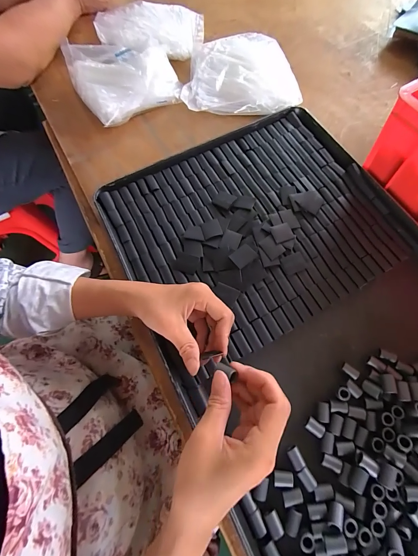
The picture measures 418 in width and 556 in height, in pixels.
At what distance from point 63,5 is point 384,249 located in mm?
814

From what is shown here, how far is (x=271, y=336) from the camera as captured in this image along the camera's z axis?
0.34m

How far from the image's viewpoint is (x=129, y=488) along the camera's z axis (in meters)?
0.36

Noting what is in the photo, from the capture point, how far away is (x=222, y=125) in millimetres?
487

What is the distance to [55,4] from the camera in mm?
571

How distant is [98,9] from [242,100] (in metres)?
0.47

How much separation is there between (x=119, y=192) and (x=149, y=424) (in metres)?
0.35

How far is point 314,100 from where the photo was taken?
50.2 centimetres

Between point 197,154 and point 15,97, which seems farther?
point 15,97

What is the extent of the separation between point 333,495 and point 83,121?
675 millimetres

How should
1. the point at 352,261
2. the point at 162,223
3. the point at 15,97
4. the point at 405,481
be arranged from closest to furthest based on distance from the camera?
the point at 405,481 < the point at 352,261 < the point at 162,223 < the point at 15,97

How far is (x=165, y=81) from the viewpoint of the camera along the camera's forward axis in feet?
1.62

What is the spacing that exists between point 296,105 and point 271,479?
22.01 inches

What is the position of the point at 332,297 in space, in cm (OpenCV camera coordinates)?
(16.1, 2.4, 34.8)

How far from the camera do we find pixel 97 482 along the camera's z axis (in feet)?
1.10

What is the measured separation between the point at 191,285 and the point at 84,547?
0.28m

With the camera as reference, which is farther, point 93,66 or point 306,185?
point 93,66

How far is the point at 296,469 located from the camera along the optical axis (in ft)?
0.97

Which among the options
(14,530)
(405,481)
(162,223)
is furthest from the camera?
(162,223)

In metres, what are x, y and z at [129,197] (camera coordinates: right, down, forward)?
(-0.121, -0.128, 0.428)

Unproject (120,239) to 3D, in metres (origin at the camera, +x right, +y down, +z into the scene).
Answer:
(-0.126, -0.058, 0.407)

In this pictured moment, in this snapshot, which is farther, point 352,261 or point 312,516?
point 352,261

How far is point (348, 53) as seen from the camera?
54.0cm
